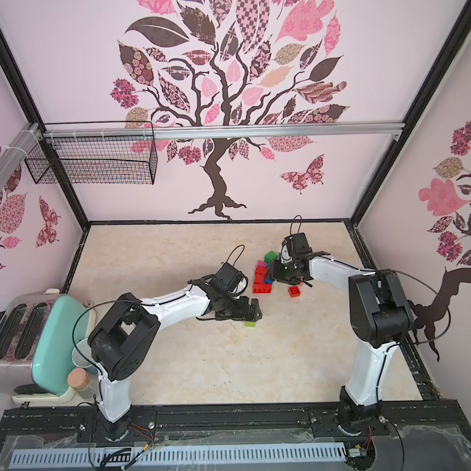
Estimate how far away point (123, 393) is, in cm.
59.7
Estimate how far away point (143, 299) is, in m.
0.54
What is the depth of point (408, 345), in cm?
93.6
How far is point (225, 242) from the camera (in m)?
1.17
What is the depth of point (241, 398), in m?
0.80
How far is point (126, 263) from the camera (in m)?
1.10
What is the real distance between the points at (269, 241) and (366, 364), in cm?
64.3
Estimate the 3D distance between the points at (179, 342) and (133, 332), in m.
0.45
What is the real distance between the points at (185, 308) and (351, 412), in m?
0.46
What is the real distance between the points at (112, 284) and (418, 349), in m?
1.06
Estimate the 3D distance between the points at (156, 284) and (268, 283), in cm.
40.5
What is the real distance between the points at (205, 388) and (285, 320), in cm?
33.7
